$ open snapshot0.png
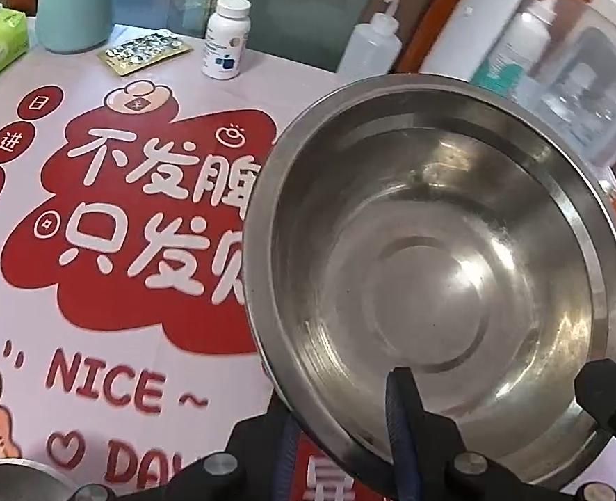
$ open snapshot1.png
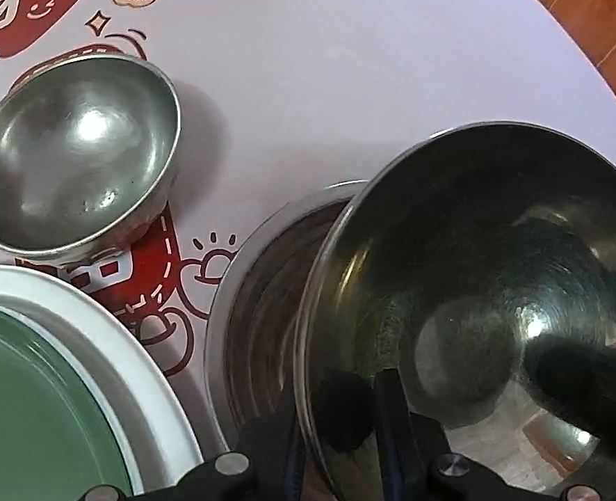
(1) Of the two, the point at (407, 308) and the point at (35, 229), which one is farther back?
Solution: point at (35, 229)
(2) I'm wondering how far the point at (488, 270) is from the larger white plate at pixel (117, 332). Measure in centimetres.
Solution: 15.4
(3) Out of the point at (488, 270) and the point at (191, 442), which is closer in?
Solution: point at (488, 270)
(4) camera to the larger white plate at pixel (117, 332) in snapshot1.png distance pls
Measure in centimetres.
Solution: 17.5
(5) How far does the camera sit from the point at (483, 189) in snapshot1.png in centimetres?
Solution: 12.4
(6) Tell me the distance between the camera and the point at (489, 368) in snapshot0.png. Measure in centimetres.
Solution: 15.9
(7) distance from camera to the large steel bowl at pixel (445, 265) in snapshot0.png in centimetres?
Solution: 17.4
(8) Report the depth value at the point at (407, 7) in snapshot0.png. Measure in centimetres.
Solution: 52.5
